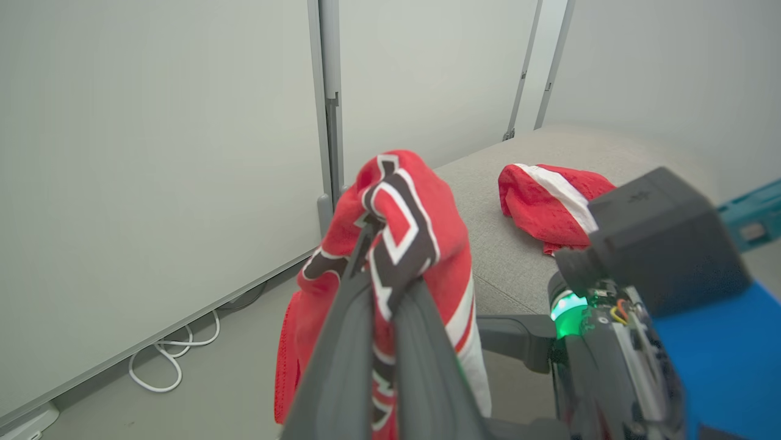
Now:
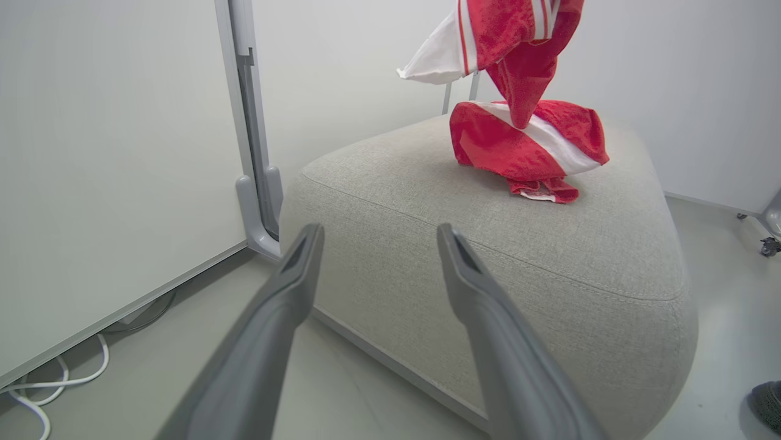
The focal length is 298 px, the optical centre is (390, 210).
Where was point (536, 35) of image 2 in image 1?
moved
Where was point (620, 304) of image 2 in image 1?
hidden
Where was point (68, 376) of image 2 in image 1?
[192, 339]
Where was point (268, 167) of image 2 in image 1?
[343, 186]
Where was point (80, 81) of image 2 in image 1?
[218, 132]
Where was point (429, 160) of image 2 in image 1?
[478, 208]
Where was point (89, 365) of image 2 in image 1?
[206, 332]
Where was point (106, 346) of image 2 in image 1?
[218, 319]
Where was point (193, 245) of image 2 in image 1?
[283, 248]
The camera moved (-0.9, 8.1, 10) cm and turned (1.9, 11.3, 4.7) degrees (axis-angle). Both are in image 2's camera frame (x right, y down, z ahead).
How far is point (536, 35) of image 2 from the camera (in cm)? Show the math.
In image 1: it moved, so can't triangulate
Depth by eye ≈ 26.8 cm
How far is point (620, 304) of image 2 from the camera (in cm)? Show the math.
In image 1: hidden, so can't triangulate
Depth by eye ≈ 25.9 cm
